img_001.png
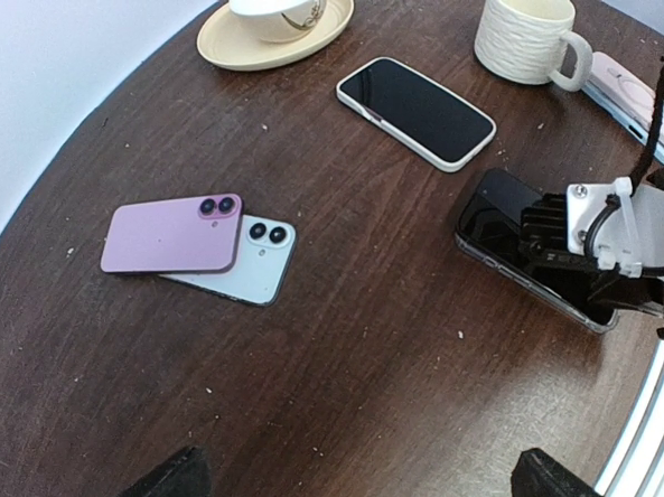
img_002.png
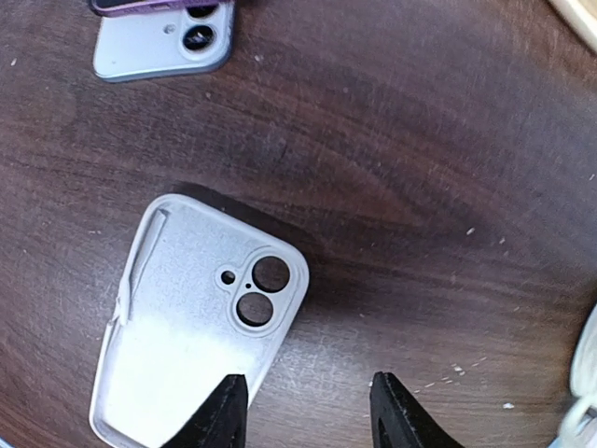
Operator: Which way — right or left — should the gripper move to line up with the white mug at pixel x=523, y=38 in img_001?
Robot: Right.
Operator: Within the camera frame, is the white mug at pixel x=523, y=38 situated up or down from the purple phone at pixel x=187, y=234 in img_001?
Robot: Up.
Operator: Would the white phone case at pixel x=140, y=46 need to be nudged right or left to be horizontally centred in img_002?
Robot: Right.
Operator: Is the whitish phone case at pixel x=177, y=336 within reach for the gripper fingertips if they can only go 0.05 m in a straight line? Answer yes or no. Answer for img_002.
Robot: No.
